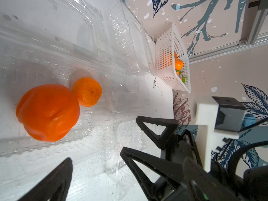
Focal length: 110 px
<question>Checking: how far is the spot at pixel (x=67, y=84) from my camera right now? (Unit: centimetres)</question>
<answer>Approx. 22.1 cm.</answer>
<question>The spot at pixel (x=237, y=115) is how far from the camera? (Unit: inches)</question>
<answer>Approx. 5.0 in.</answer>
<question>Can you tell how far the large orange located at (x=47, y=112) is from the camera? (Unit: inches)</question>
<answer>Approx. 5.3 in.</answer>
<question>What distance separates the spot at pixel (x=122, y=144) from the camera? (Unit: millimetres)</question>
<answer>Approx. 340 mm.</answer>
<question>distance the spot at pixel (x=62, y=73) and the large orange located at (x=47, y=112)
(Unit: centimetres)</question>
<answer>Approx. 10.8 cm.</answer>
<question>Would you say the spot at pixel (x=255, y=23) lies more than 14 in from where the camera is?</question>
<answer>Yes.</answer>
